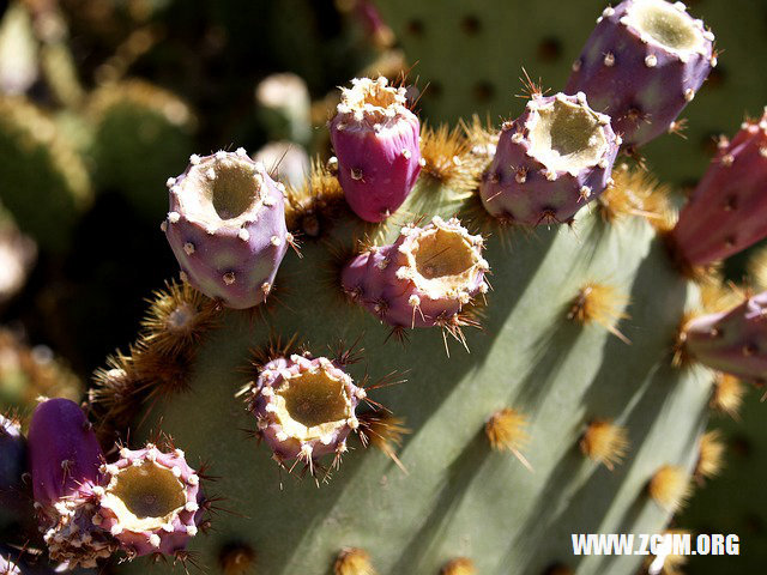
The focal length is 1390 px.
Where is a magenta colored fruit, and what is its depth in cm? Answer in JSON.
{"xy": [228, 228], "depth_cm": 33.8}
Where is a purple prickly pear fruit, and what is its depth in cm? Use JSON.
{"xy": [67, 483], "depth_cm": 36.8}
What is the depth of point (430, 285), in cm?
35.0
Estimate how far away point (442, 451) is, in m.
0.400
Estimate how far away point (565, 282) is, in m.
0.417
